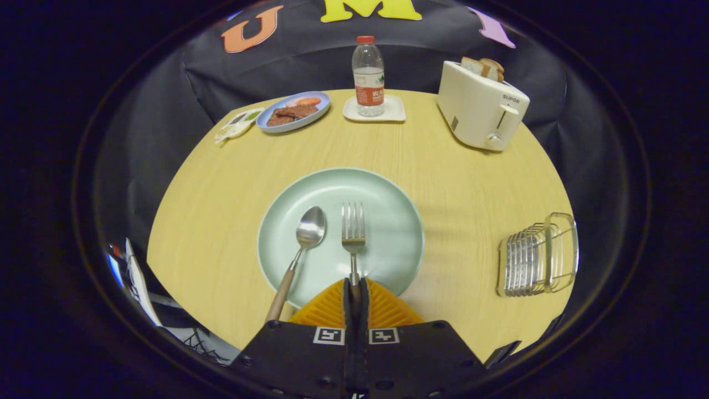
Guess how far the point at <421, 178> is from the lens.
1) 67.7 centimeters
2) 110.0 centimeters
3) 25.6 centimeters
4) 41.7 centimeters
=> 3
Guess how far the point at <469, 204> is from the lens.
1) 41.9 centimeters
2) 22.5 centimeters
=> 2
Guess how far the point at <392, 257> is from the lens.
1) 4.8 centimeters
2) 19.0 centimeters
3) 37.9 centimeters
4) 9.5 centimeters
=> 2
Guess how far the point at <289, 317> is from the lens.
1) 23.1 centimeters
2) 48.3 centimeters
3) 33.4 centimeters
4) 16.0 centimeters
=> 4
Guess how far the point at <386, 101> is from the lens.
1) 273.6 centimeters
2) 142.2 centimeters
3) 73.9 centimeters
4) 38.4 centimeters
=> 4
